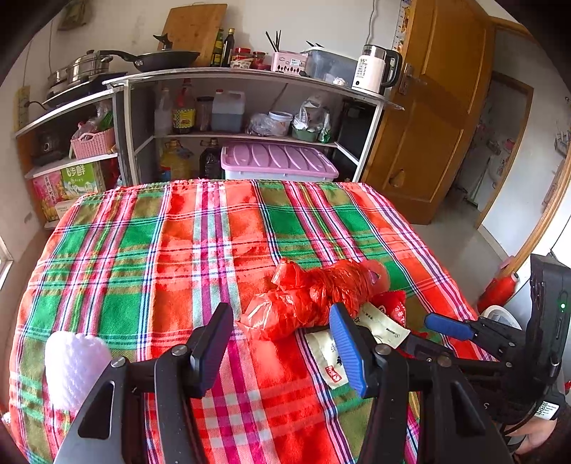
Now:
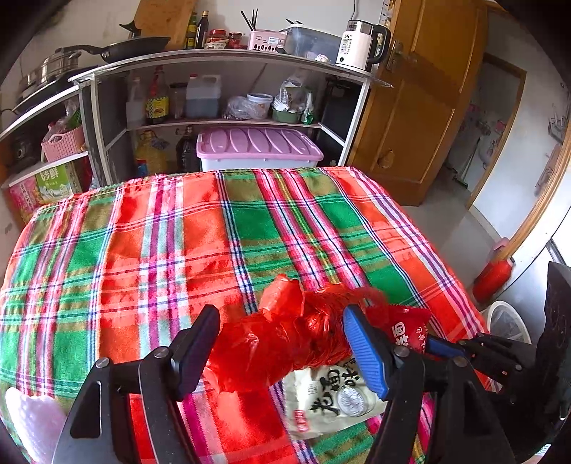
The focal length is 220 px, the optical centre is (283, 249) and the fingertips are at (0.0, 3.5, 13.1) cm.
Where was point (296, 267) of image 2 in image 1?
[318, 256]
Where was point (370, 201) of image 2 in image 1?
[378, 212]
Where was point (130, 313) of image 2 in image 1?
[184, 280]
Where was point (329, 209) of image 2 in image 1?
[344, 216]
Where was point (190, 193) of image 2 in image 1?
[232, 195]
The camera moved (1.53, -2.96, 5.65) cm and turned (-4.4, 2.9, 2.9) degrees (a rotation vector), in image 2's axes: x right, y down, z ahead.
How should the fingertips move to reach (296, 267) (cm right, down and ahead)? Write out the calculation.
Same point in image 1: (318, 256)
Lens distortion: small
Corrected for the turn = (318, 256) rotated by (4.4, -2.9, -2.9) degrees = (307, 238)
Parallax in y = 238 - 267 = -29 px
Pixels from centre = 238 - 249 = -11 px
Depth = (focal length * move down - pixels from centre * move ahead) / parallax = (220 * (-2.96) - (-11) * 5.65) / (-29) = (-651.2 - (-62.15)) / (-29) = -589.05 / (-29) = 20.3 cm
Right of the camera = (x - centre x) * depth / focal length = (296 - 283) * 20.3 / 220 = 1.2 cm
Down from the camera = (y - centre y) * depth / focal length = (267 - 249) * 20.3 / 220 = 1.7 cm
Offset = (right, down, depth) - fingertips = (1.2, 1.7, 20.3) - (0.0, 3.5, 13.1) = (1.2, -1.8, 7.2) cm
Between the fingers? no
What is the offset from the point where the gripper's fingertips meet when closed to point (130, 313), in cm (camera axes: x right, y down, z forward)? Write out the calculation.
Same point in image 1: (184, 280)
Lens distortion: too large to triangulate
Depth by eye: about 13.4 cm
Right of the camera: about -11.8 cm
Down from the camera: about 4.9 cm
Offset = (right, down, depth) - fingertips = (-11.8, 4.9, 13.4) - (0.0, 3.5, 13.1) = (-11.8, 1.4, 0.3) cm
Between the fingers? no
